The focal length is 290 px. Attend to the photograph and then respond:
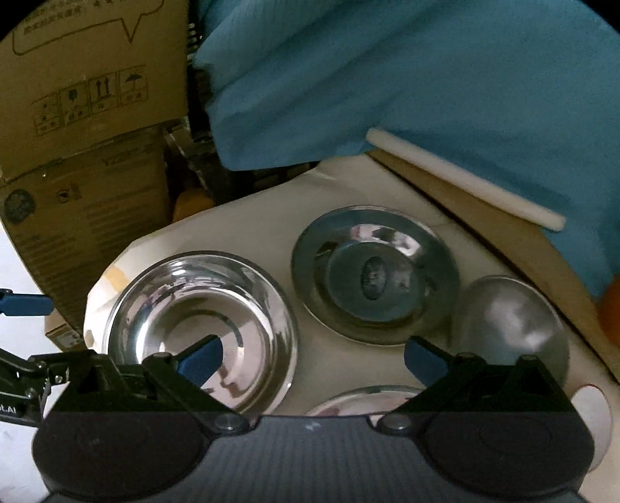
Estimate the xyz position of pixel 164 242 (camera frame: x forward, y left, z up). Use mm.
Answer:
(241, 140, 28)

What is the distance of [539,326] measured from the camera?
0.18 m

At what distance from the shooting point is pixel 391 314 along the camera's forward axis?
227 millimetres

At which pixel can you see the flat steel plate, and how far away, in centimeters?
(374, 275), 24.8 centimeters

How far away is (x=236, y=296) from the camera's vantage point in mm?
221

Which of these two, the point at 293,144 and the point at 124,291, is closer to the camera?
the point at 124,291

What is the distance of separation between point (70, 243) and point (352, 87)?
314 millimetres

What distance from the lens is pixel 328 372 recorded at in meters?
0.20

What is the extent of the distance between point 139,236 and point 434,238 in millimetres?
295

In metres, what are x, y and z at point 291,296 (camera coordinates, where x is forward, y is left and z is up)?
(0.241, 0.019, -0.020)

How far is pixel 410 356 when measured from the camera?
0.12 m

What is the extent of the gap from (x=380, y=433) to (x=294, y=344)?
154 millimetres

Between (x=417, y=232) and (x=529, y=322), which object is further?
(x=417, y=232)

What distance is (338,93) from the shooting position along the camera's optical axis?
0.24m

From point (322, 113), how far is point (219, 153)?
10.7cm

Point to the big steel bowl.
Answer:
[202, 329]

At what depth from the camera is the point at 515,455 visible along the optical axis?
37mm

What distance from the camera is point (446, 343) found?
0.21m

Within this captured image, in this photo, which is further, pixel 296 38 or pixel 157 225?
pixel 157 225
